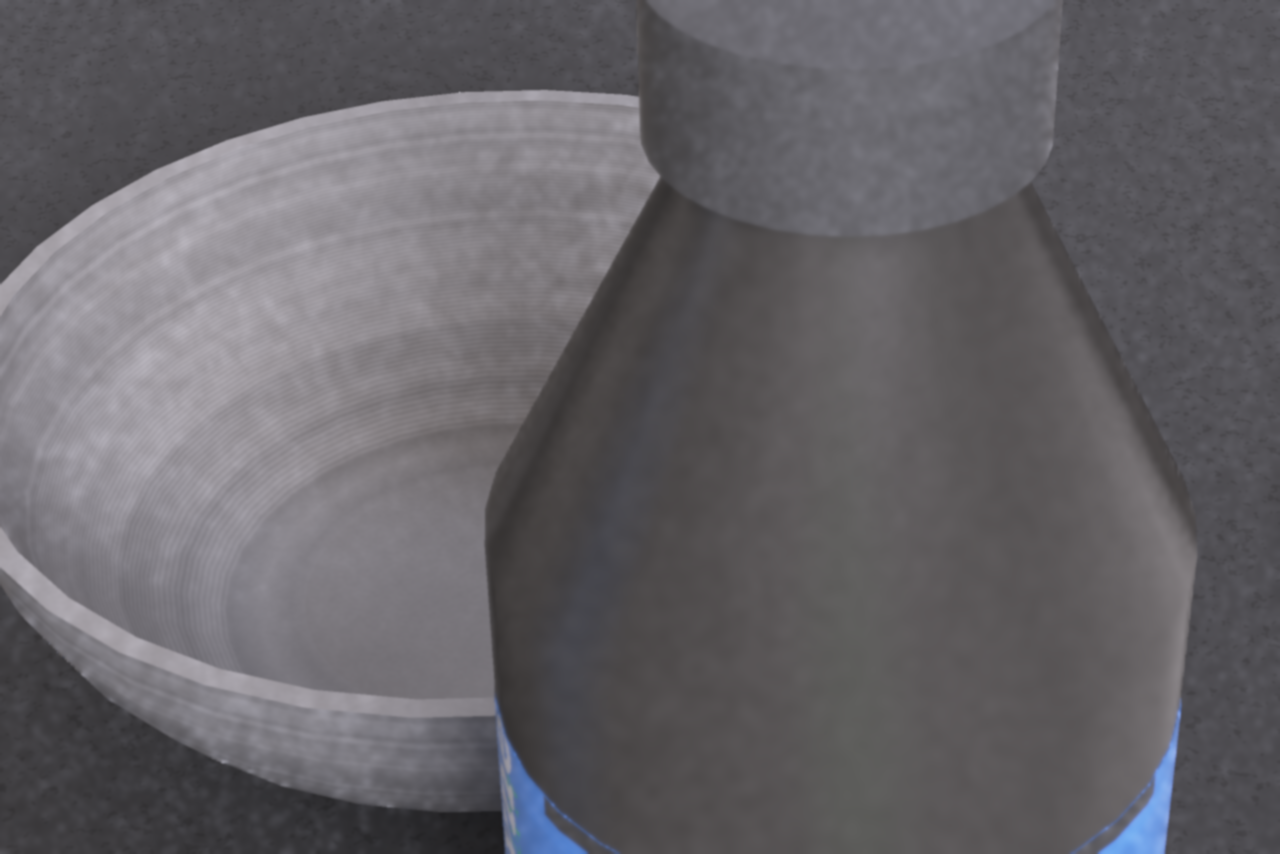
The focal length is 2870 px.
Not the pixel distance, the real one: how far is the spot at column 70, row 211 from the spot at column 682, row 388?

approximately 0.295m

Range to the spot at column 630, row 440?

approximately 0.210m

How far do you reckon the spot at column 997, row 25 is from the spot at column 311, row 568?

approximately 0.219m

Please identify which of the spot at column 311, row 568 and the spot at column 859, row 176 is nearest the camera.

the spot at column 859, row 176

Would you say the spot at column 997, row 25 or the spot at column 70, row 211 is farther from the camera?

the spot at column 70, row 211

